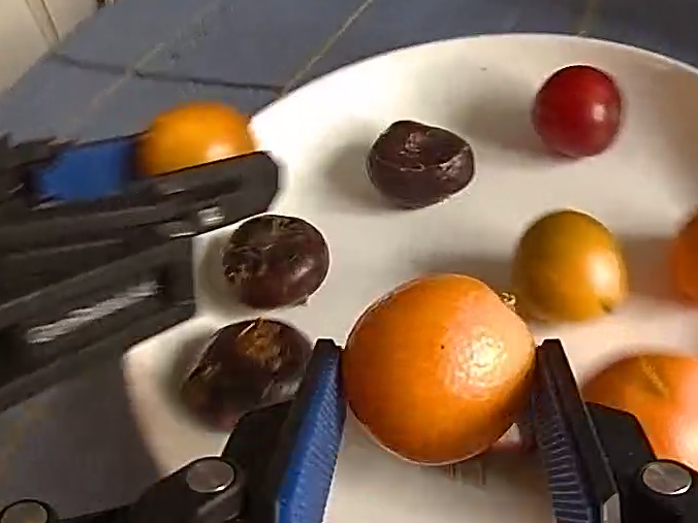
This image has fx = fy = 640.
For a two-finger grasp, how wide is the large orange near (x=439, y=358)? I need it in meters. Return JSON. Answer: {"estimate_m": 0.034}
